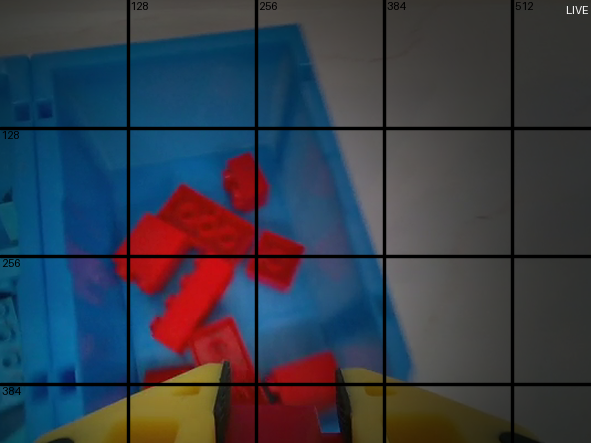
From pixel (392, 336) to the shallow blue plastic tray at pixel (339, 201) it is 7.1 cm.
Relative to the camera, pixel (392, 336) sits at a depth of 20.1 cm.
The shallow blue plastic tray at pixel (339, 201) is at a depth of 22.3 cm.
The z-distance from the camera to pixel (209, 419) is 6.8 cm.
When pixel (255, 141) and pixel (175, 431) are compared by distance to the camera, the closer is pixel (175, 431).
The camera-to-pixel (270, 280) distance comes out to 28.9 cm.
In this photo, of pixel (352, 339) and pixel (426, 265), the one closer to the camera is pixel (352, 339).
